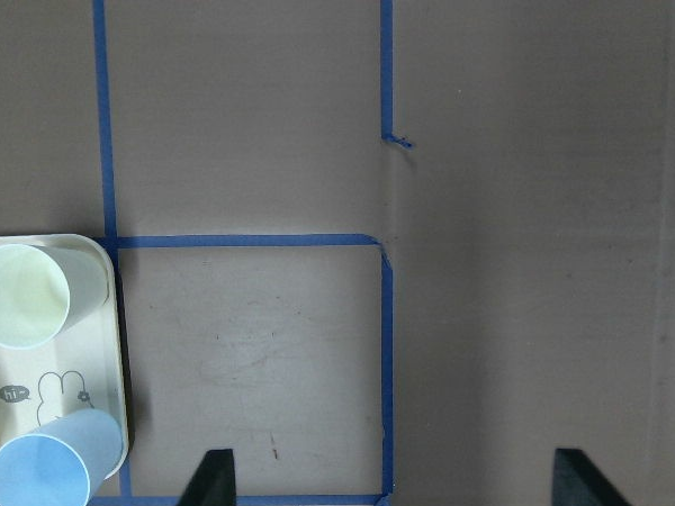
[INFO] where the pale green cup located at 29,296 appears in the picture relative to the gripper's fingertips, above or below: above
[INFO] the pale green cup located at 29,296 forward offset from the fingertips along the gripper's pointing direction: 29.8 cm
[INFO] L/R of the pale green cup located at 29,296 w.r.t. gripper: left
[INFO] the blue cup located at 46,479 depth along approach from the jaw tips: 26.2 cm
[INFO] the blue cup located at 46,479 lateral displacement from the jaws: left: 27.8 cm
